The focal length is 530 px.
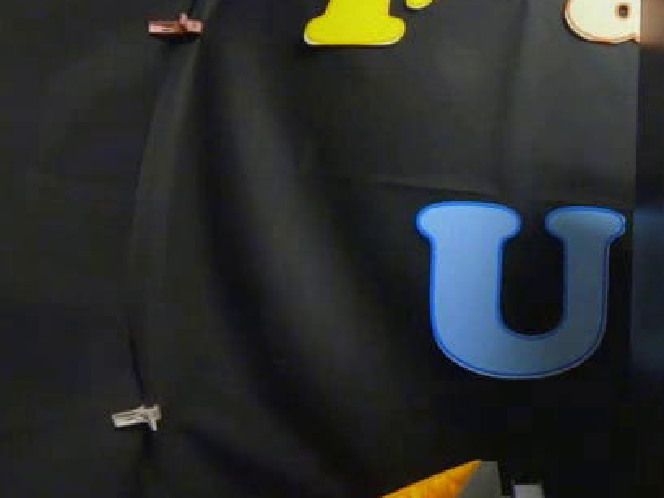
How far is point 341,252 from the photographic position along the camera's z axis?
2.743 feet

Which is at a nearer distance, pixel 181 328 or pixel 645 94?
pixel 645 94

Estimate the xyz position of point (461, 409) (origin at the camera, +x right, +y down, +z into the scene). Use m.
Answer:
(0.185, 0.288, 0.774)

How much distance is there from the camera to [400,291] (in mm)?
805

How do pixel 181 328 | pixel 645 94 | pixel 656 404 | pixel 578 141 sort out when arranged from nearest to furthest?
1. pixel 656 404
2. pixel 645 94
3. pixel 578 141
4. pixel 181 328

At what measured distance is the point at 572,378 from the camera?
722 millimetres

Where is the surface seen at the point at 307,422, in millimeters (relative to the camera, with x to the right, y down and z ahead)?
(-68, 325, 859)

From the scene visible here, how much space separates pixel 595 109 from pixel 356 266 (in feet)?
1.591

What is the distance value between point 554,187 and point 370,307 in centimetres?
36.0

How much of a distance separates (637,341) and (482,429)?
330 mm

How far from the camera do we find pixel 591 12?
2.481ft

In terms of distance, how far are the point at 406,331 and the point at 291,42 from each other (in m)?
0.600

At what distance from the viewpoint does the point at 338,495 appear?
0.851m

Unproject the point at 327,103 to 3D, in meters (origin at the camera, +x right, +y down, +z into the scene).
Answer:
(-0.023, -0.270, 0.859)

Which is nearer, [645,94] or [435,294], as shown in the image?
[645,94]

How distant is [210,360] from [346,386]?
0.848 ft

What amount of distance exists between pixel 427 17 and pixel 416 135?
25.2cm

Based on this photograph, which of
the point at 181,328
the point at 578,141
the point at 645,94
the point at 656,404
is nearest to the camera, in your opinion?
the point at 656,404

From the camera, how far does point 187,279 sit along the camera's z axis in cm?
92.3

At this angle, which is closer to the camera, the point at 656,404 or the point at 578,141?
the point at 656,404

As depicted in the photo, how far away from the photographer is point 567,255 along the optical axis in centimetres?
72.7

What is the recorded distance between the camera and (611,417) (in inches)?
27.52

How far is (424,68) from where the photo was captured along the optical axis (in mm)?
816
